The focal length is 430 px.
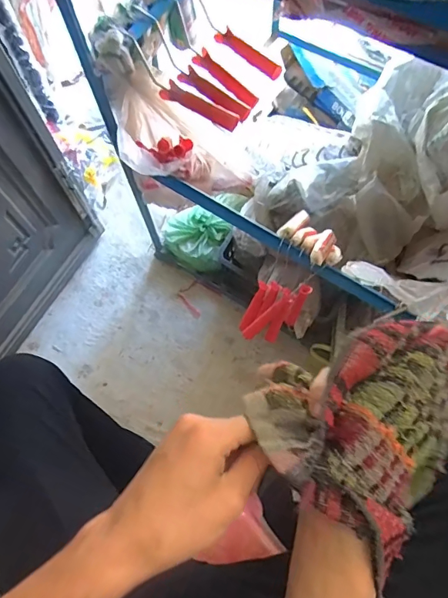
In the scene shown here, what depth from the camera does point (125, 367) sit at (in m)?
1.121

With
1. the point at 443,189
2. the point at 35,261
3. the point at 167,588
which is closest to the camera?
the point at 167,588

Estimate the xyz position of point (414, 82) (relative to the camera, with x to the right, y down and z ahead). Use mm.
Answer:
(379, -431, 859)

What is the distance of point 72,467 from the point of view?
1.949 ft

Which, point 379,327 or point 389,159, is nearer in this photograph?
point 379,327

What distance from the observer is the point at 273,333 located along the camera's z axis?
2.687 feet

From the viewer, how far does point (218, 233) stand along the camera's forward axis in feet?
3.760

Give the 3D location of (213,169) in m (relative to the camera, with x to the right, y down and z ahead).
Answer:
(-0.023, -0.285, 0.956)

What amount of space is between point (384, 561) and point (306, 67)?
1.362 meters

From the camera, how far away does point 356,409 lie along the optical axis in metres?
0.282

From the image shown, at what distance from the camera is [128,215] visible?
4.242 ft

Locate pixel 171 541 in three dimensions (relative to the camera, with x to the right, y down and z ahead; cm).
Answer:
(-3.3, 14.9, 26.6)

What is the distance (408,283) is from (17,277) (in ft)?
2.861

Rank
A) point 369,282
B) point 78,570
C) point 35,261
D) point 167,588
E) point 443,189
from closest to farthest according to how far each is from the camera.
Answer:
point 78,570, point 167,588, point 369,282, point 443,189, point 35,261

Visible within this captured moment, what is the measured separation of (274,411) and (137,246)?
1.021 meters

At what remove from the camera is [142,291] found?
3.925ft

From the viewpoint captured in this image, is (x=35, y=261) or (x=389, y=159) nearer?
(x=389, y=159)

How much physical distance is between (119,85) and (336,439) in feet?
2.329

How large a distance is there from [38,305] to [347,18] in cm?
95.6

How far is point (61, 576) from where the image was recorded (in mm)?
270

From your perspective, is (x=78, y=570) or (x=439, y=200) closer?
(x=78, y=570)

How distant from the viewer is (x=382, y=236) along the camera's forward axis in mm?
879

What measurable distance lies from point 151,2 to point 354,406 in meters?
0.752
